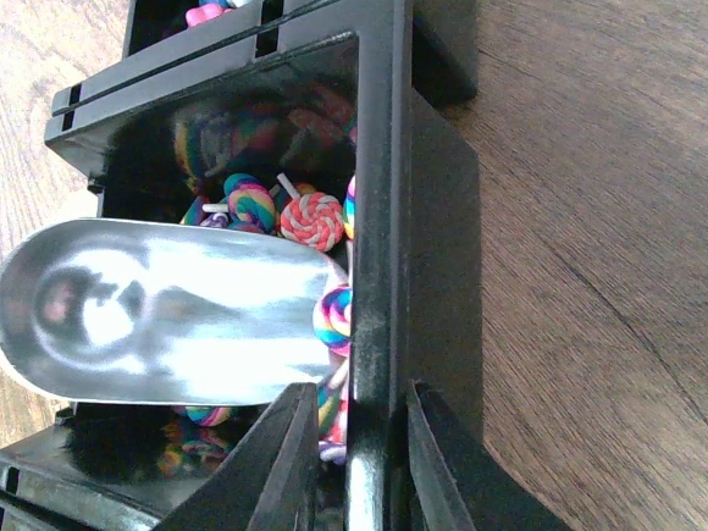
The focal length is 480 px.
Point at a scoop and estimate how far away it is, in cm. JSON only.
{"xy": [104, 310], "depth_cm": 15.6}
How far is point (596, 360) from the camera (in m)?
0.132
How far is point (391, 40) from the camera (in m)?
0.093
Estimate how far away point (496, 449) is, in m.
0.142
